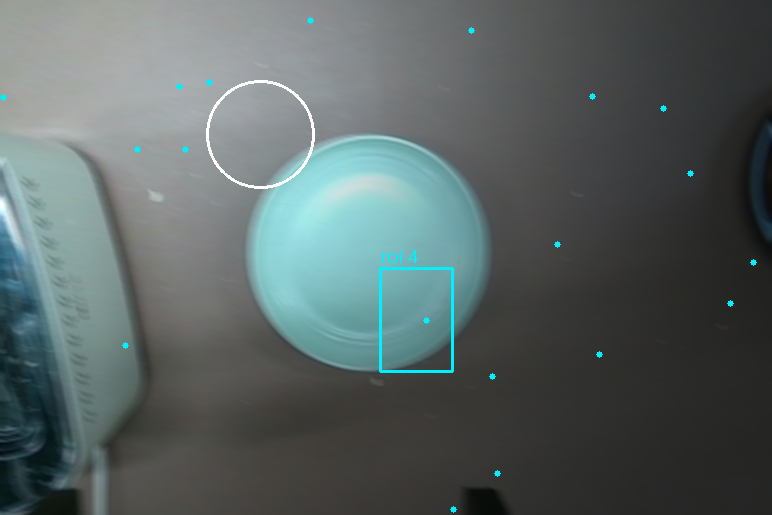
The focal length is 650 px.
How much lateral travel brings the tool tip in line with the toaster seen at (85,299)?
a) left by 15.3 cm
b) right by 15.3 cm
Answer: a
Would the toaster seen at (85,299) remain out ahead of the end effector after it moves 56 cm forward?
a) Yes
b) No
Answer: b
